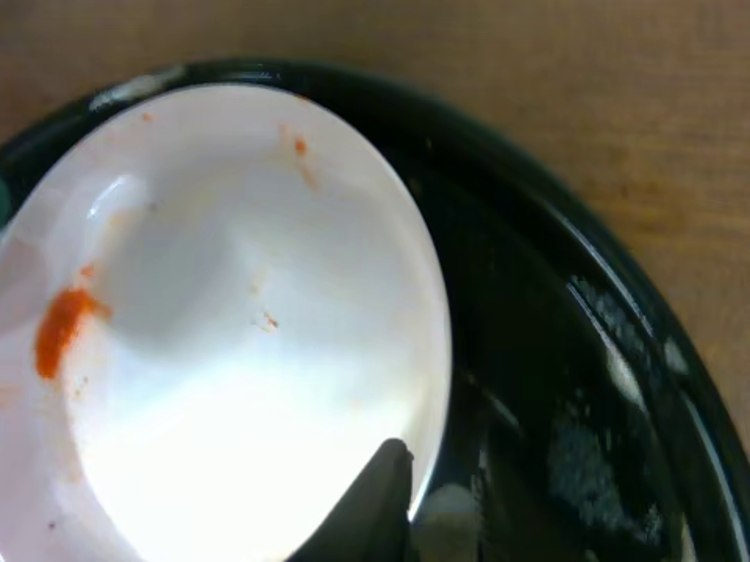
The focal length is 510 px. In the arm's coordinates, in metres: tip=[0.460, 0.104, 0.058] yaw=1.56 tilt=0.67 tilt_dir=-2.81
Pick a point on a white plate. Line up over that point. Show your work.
White plate: at (182, 453)
Spot straight below the gripper: (491, 434)
Error right in the picture ≈ -0.111 m
Error up in the picture ≈ -0.011 m
Picture right, in the arm's axes = (cos(yaw), sin(yaw)) = (cos(1.56), sin(1.56)) = (0.011, 1.000)
Picture up, in the arm's axes = (-sin(yaw), cos(yaw)) = (-1.000, 0.011)
Move = error right * picture right + error up * picture up = -0.111 * (0.011, 1.000) + (-0.011) * (-1.000, 0.011) = (0.010, -0.111) m
Target = tip + move = (0.460, 0.104) + (0.010, -0.111) = (0.470, -0.007) m
Distance to move = sqrt(0.010^2 + (-0.111)^2) = 0.111 m
Lined up before the move (within 0.02 m)? 0.111 >= 0.02, so no
